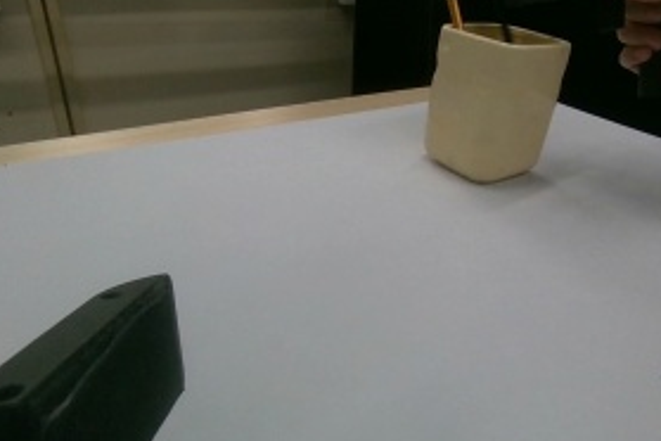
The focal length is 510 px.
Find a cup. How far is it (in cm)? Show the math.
Position in the image: (496, 84)
Opposite edges: (477, 181), (504, 44)
Apparent size = sqrt((504 - 477)^2 + (181 - 44)^2) = 140 px
Real size ≈ 10.4 cm
Distance = focal length * real size / apparent size = 510 * 10.4 / 140 = 37.9 cm
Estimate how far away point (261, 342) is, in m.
0.244
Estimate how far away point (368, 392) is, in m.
0.225
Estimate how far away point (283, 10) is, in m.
1.576
